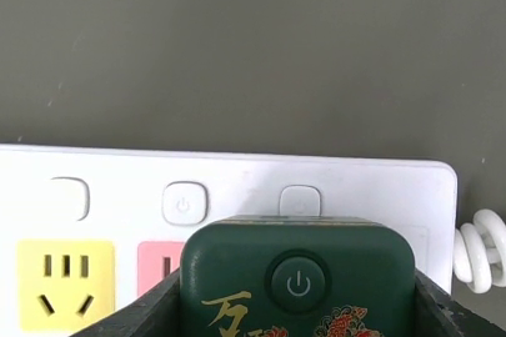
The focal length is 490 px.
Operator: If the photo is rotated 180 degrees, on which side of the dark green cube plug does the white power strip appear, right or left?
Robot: Right
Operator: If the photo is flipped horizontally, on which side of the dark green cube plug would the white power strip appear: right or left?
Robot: Right
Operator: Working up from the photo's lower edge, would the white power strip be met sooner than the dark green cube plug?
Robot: No
